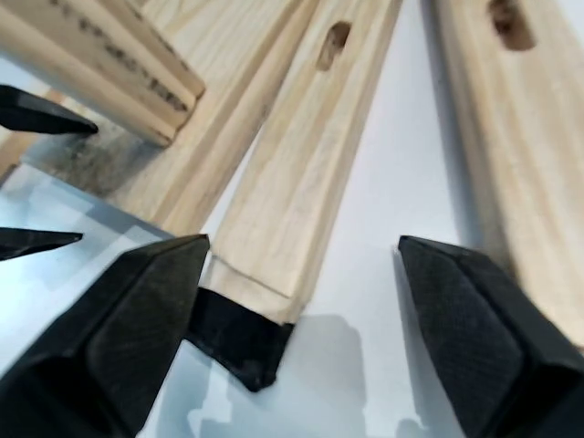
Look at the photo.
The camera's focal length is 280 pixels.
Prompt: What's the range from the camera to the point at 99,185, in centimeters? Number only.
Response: 13.9

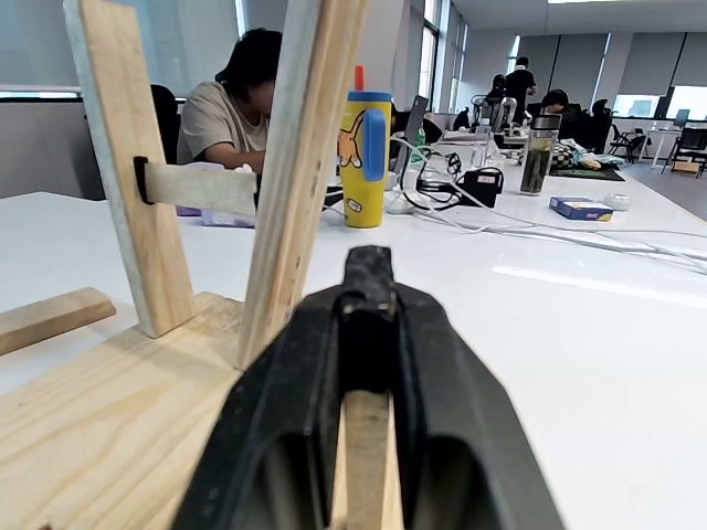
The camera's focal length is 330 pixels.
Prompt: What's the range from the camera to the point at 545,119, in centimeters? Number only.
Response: 73.1

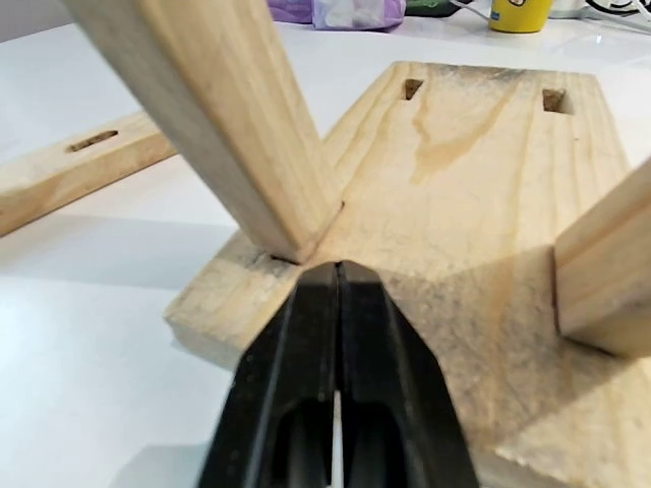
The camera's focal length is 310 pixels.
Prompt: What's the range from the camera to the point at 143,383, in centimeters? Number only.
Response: 10.4

